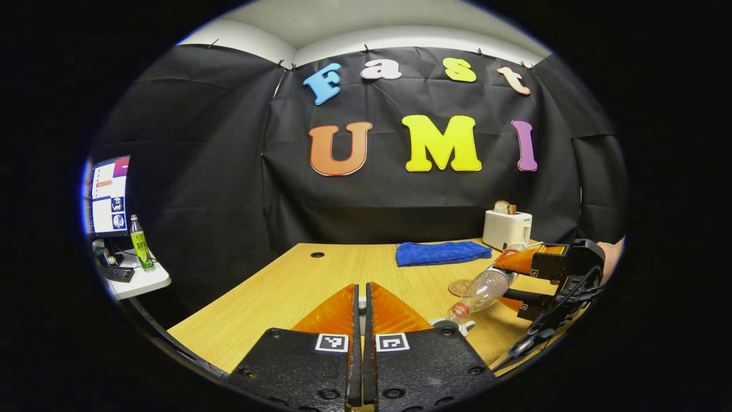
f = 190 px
Looking at this photo, what's the depth of the white toaster located at (x=506, y=228)? Use a full sentence.
The white toaster located at (x=506, y=228) appears at a camera distance of 19.8 inches.
How far back from the lens is the round coaster located at (x=459, y=287)? Use a full sentence.
The camera is separated from the round coaster located at (x=459, y=287) by 14.4 inches.
What distance is the folded blue towel located at (x=442, y=252) from the camera at? Use a full sentence.
Along the camera's viewing axis, the folded blue towel located at (x=442, y=252) is 22.3 inches out.
The surface at (x=334, y=161) is less than 10 inches from camera, true?
no
What's the range from the camera to the surface at (x=272, y=117)? Use a full sentence.
From the viewpoint of this photo, the surface at (x=272, y=117) is 32.4 inches away.
Could you estimate how far the surface at (x=280, y=101) is from the camera? Use a full sentence.
In this image, the depth of the surface at (x=280, y=101) is roughly 32.2 inches.
Can you tell how far the surface at (x=258, y=248) is from the camera? Use a full sentence.
The range from the camera to the surface at (x=258, y=248) is 30.6 inches.
At what distance from the camera does the surface at (x=334, y=102) appear? Use a full sentence.
The distance between the lens and the surface at (x=334, y=102) is 30.9 inches.
